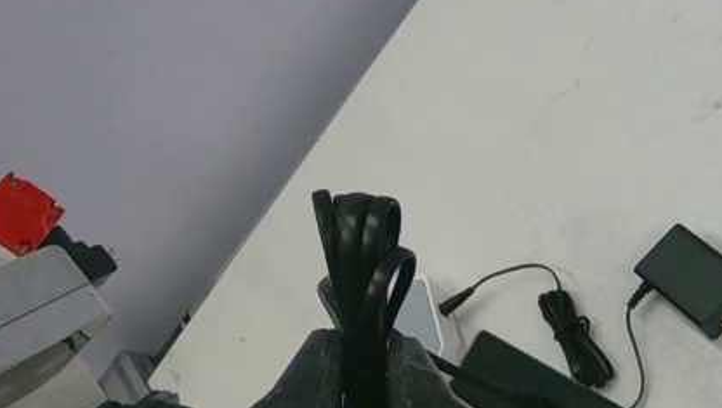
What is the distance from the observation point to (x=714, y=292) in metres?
0.358

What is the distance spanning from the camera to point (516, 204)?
48.8cm

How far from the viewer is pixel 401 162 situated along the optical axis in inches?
22.54

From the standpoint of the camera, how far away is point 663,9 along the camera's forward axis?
1.572ft

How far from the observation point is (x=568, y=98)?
1.632ft

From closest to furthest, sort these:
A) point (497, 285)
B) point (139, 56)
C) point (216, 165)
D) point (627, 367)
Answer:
point (627, 367) < point (497, 285) < point (139, 56) < point (216, 165)

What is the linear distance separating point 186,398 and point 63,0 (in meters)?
0.321

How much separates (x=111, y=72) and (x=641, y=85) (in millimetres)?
380

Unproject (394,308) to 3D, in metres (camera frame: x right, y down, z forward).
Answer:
(0.006, 0.019, 0.138)

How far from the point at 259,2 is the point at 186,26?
64mm

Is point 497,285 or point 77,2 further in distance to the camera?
point 77,2

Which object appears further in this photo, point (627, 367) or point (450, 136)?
point (450, 136)

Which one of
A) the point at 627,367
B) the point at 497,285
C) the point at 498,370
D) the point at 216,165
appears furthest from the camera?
the point at 216,165

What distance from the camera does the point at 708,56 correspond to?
1.457 ft

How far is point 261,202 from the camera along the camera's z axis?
0.701 metres

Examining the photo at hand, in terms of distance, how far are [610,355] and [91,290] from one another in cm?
30.2

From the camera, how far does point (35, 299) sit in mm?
180

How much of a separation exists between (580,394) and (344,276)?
0.995 feet

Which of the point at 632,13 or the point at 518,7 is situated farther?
the point at 518,7

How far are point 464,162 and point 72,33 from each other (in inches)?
11.67

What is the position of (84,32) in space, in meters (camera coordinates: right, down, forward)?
(-0.200, -0.124, 0.559)

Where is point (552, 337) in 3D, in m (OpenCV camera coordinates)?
(0.112, 0.078, 0.431)

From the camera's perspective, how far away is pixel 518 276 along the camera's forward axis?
46.3 centimetres
